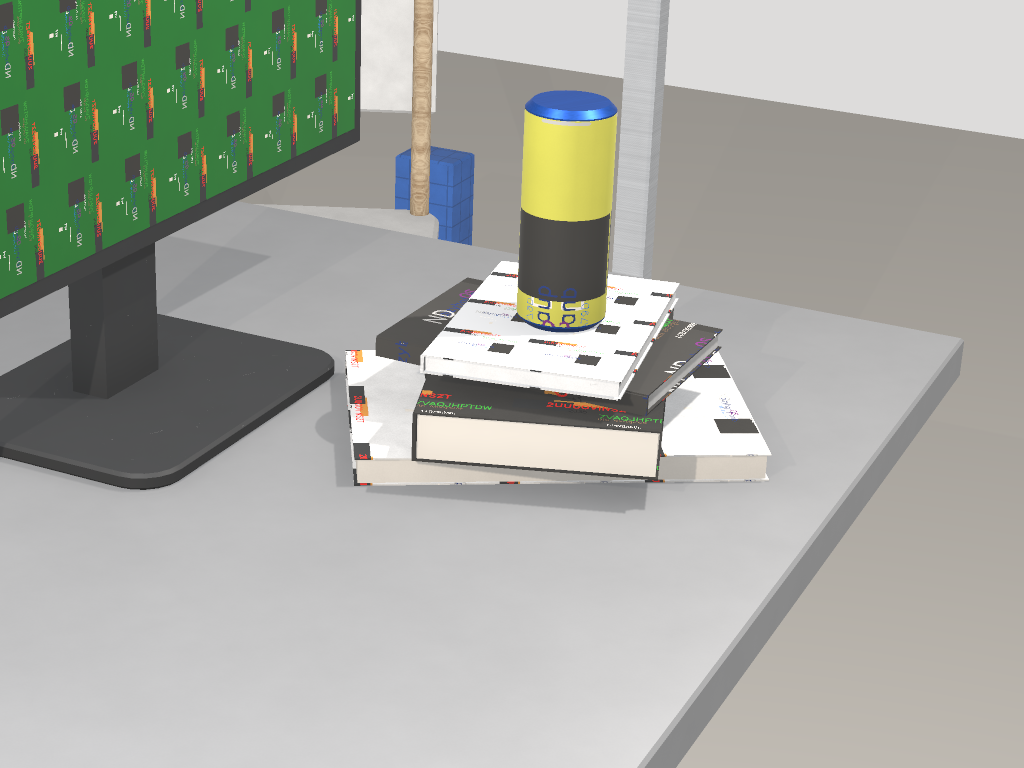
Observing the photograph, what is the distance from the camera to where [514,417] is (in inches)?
46.26

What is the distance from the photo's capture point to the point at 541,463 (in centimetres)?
118.2

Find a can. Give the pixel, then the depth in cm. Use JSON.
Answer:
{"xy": [566, 210], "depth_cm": 119.8}

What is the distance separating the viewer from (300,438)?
1252mm

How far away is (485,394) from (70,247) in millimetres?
250

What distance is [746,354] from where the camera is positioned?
1.403 m

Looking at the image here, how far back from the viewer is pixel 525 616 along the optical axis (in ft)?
3.485

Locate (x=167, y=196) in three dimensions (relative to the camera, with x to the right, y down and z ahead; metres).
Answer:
(-0.208, -0.113, 1.268)

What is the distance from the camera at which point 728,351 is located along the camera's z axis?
140.7 centimetres

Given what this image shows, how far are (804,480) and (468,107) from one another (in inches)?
166.45

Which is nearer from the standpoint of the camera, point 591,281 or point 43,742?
point 43,742

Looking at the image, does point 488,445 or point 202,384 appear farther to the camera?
point 202,384

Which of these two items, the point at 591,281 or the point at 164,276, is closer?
the point at 591,281

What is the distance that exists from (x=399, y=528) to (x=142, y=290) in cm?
25.2

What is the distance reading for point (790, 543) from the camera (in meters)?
1.149

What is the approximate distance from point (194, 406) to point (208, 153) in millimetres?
161

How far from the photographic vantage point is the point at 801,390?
4.427ft

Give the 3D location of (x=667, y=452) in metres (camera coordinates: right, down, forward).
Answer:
(0.090, 0.040, 1.211)
